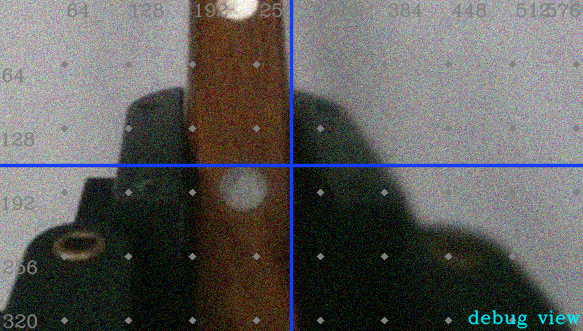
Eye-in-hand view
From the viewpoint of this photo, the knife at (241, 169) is 8 centimeters away.
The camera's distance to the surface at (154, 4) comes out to 17 centimeters.
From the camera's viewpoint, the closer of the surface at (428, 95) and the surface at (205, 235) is the surface at (205, 235).
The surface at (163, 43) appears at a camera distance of 17 centimeters.
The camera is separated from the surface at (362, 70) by 17 centimeters.
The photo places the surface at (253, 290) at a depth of 7 centimeters.
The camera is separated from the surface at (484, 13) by 18 centimeters.
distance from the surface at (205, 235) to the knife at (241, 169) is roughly 1 centimeter
